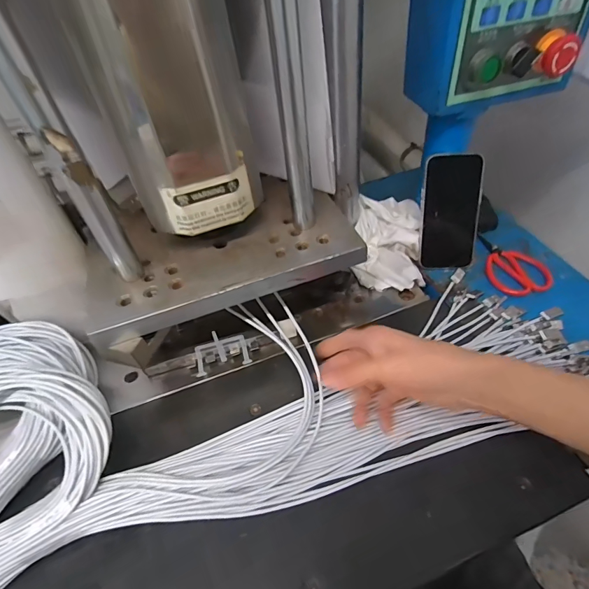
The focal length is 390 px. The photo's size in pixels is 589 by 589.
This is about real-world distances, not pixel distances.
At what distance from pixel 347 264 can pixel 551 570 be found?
979mm

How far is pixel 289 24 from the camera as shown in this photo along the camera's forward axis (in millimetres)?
304

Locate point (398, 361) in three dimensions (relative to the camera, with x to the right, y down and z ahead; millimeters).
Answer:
(91, 59, 334)

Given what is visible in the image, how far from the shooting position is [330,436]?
36.9 centimetres

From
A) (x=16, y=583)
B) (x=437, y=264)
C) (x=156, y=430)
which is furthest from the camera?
(x=437, y=264)

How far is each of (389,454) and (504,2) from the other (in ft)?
1.48

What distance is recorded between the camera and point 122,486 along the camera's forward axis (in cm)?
35.1

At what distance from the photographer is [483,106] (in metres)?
0.45

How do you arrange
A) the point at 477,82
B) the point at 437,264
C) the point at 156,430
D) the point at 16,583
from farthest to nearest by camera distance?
1. the point at 437,264
2. the point at 156,430
3. the point at 477,82
4. the point at 16,583

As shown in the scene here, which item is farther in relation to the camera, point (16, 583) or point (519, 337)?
point (519, 337)

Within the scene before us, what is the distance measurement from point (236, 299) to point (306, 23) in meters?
0.25

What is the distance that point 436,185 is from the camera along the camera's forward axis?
536 millimetres

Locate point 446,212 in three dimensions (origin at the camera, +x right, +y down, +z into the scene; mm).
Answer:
(214, -114, 541)

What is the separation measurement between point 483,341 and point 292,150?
0.942ft

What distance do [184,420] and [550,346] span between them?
43.5 centimetres

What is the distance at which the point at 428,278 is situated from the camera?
0.52 m

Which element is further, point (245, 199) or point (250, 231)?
point (250, 231)

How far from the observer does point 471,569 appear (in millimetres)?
436

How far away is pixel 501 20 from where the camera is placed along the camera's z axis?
1.277 ft

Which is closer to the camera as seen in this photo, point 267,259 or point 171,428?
point 267,259

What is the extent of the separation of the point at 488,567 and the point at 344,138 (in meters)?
0.53

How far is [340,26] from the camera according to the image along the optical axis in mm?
377

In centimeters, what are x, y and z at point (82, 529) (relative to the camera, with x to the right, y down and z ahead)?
(-18.4, 20.5, 33.7)
